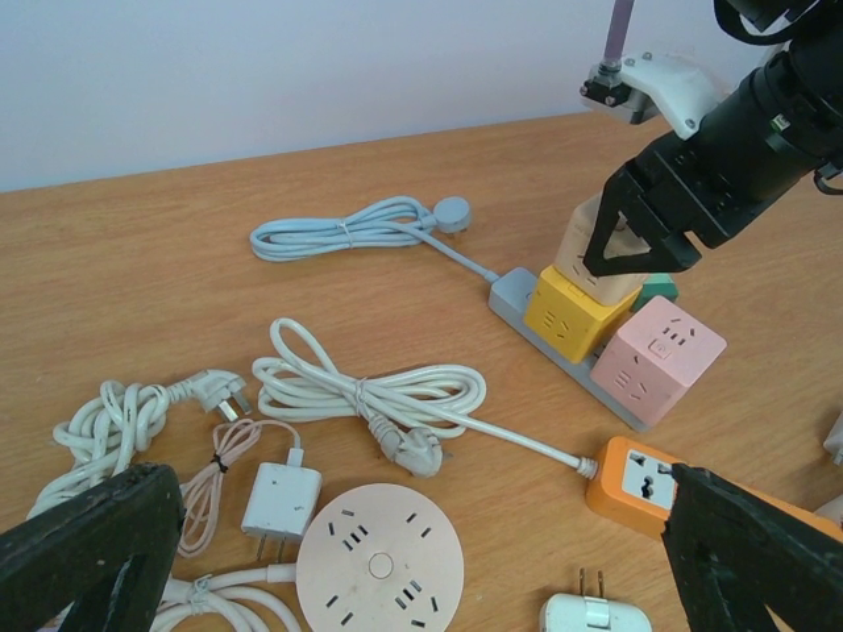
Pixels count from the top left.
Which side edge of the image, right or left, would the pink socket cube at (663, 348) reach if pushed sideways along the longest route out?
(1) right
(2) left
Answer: (2)
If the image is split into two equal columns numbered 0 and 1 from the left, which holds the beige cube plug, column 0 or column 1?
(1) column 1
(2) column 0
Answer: (1)
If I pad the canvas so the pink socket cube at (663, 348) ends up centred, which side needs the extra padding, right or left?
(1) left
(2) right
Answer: (2)
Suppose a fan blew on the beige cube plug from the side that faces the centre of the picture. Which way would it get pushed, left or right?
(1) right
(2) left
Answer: (1)
